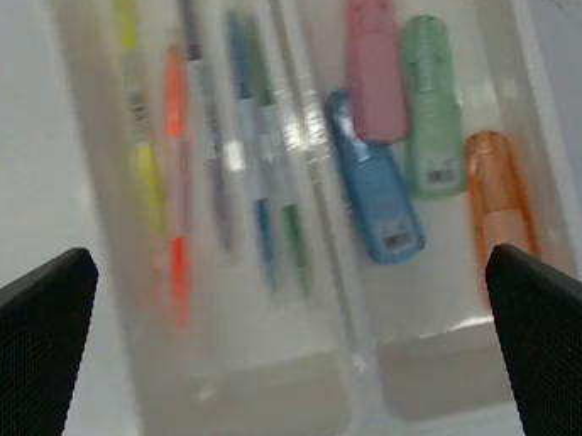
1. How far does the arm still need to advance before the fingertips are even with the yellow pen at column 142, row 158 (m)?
0.134 metres
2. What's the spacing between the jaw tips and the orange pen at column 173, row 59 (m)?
0.206 metres
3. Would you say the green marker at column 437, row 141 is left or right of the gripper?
right
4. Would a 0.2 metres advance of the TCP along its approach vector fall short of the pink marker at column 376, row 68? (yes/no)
no
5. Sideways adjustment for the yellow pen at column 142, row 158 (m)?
left by 0.076 metres
